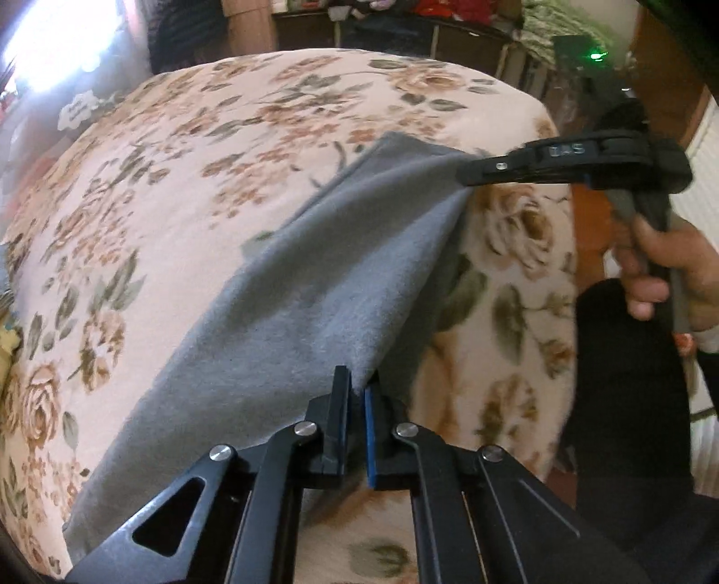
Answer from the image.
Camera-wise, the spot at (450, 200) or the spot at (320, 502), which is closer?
the spot at (320, 502)
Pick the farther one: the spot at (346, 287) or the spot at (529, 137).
the spot at (529, 137)
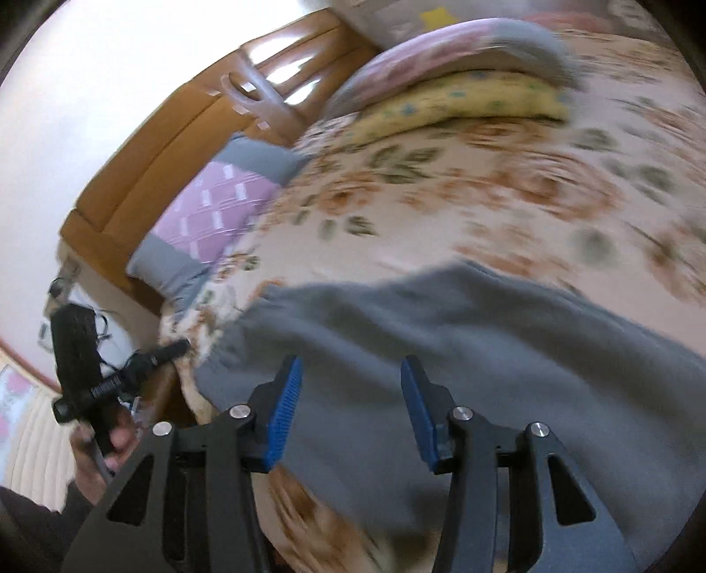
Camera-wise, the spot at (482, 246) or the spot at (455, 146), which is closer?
the spot at (482, 246)
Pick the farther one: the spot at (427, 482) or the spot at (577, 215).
the spot at (577, 215)
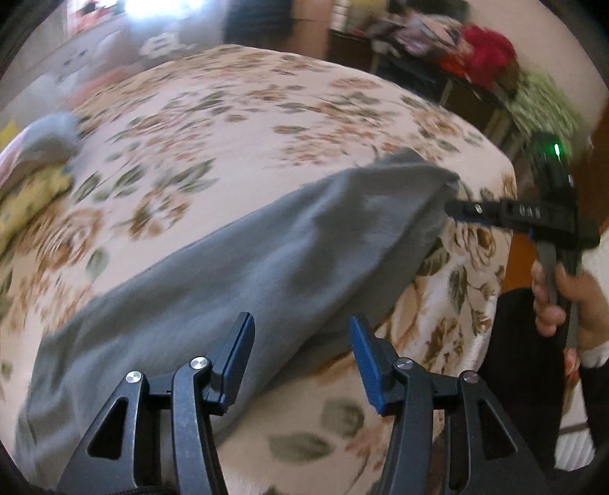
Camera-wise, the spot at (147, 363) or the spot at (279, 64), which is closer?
the spot at (147, 363)
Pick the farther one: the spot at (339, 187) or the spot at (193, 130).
the spot at (193, 130)
